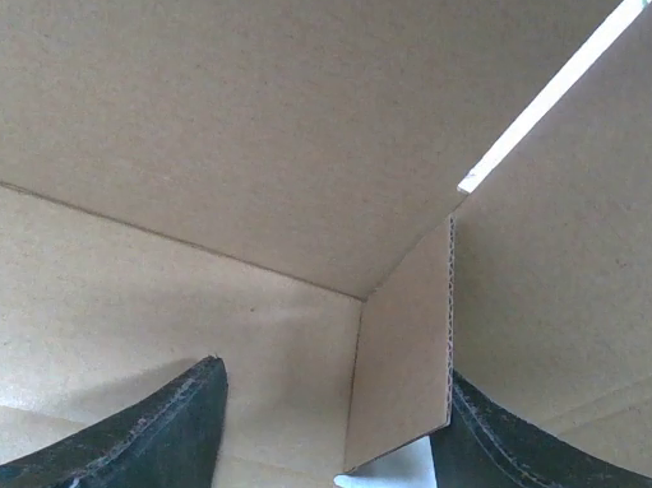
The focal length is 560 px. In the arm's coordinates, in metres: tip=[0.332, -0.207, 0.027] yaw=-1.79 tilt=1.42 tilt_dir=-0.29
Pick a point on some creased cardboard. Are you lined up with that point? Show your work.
Creased cardboard: pixel (405, 329)
Where the gripper would land if it went straight down: (289, 401)
Gap right in the picture ≈ 0.021 m
Gap up in the picture ≈ 0.013 m
Picture right, in the arm's axes = (cos(yaw), sin(yaw)) = (cos(-1.79), sin(-1.79)) = (-0.217, -0.976)
Picture up, in the arm's axes = (-sin(yaw), cos(yaw)) = (0.976, -0.217)
Move = gap right × picture right + gap up × picture up = 0.021 × (-0.217, -0.976) + 0.013 × (0.976, -0.217) = (0.008, -0.023) m
Goal = tip + move = (0.332, -0.207) + (0.008, -0.023) = (0.340, -0.230) m
Distance to move = √(0.008² + (-0.023)²) = 0.024 m
Lined up (within 0.02 m)? 0.024 ≥ 0.02, so no
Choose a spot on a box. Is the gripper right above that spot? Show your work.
Box: pixel (130, 179)
Where the gripper would land if it went straight down: (289, 401)
Gap right in the picture ≈ -0.058 m
Gap up in the picture ≈ 0.048 m
Picture right, in the arm's axes = (cos(yaw), sin(yaw)) = (cos(-1.79), sin(-1.79)) = (-0.217, -0.976)
Picture up, in the arm's axes = (-sin(yaw), cos(yaw)) = (0.976, -0.217)
Move = gap right × picture right + gap up × picture up = -0.058 × (-0.217, -0.976) + 0.048 × (0.976, -0.217) = (0.059, 0.046) m
Goal = tip + move = (0.332, -0.207) + (0.059, 0.046) = (0.391, -0.161) m
Distance to move = √(0.059² + 0.046²) = 0.075 m
Lined up (within 0.02 m)? 0.075 ≥ 0.02, so no
